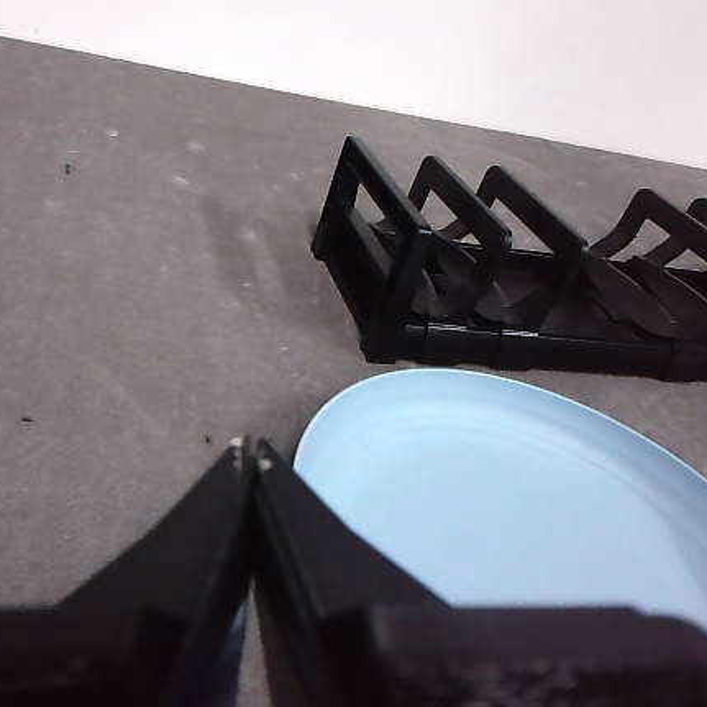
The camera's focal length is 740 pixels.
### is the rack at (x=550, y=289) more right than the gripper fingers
Yep.

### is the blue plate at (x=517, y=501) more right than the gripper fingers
Yep.

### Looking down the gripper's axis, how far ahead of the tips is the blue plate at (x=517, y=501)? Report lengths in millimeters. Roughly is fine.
About 158 mm.

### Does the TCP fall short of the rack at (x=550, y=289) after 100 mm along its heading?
Yep.

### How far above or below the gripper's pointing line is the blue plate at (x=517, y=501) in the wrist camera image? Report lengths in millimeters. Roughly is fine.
116 mm down.

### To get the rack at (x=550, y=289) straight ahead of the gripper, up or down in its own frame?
Down.

